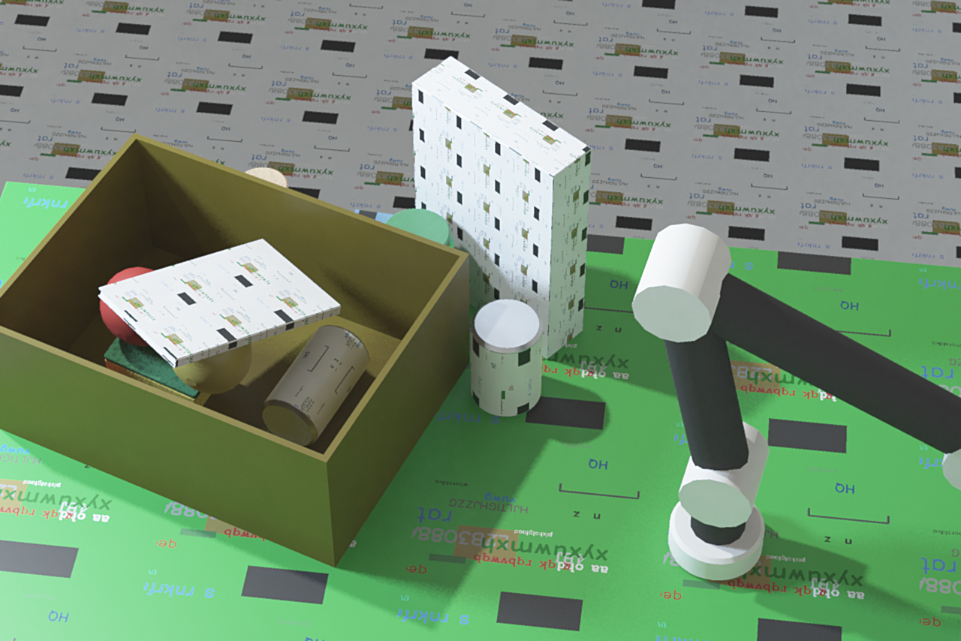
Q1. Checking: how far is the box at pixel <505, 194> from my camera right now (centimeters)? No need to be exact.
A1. 235

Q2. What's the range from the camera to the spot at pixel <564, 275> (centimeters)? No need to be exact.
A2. 240

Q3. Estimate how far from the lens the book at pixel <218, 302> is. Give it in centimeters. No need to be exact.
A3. 232

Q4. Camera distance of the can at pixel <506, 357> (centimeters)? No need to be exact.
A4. 235

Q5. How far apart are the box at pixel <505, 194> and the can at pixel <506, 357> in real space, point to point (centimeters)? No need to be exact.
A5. 17

